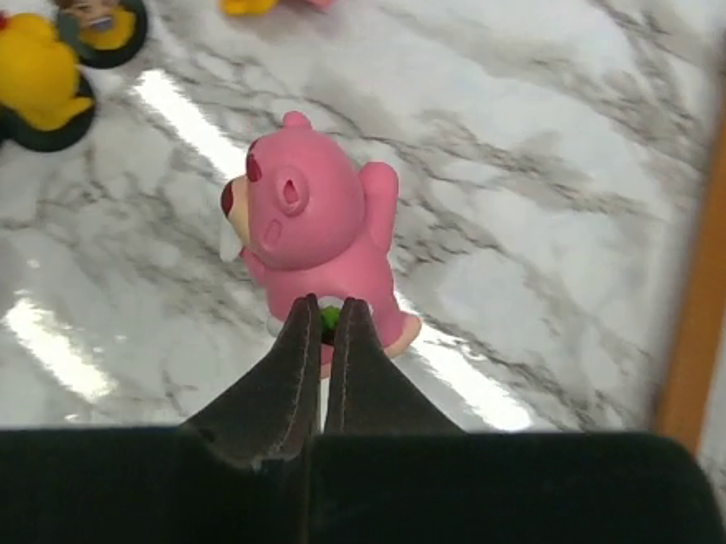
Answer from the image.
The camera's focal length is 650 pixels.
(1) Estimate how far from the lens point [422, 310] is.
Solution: approx. 32.5 centimetres
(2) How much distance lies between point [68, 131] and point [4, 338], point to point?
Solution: approx. 10.2 centimetres
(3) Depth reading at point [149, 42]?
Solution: approx. 31.5 centimetres
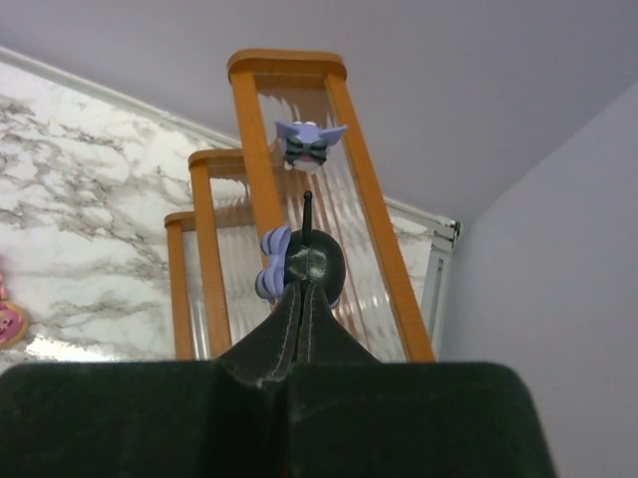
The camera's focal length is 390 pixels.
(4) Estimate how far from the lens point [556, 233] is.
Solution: approx. 47.5 centimetres
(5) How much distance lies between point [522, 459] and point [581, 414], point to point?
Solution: approx. 42.3 centimetres
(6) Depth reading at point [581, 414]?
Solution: approx. 35.8 centimetres
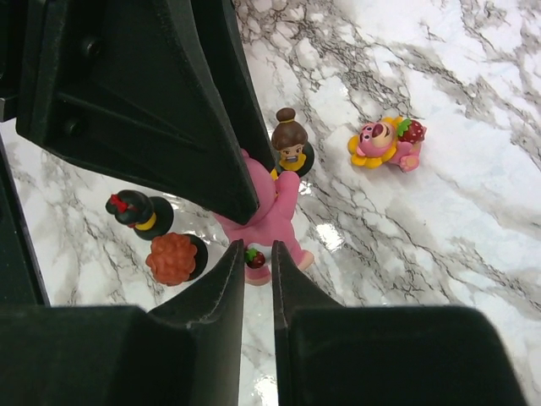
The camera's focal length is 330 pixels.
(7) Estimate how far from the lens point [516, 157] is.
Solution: approx. 29.8 centimetres
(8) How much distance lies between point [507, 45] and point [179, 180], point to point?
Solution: approx. 36.6 centimetres
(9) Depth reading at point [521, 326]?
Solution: approx. 26.6 centimetres
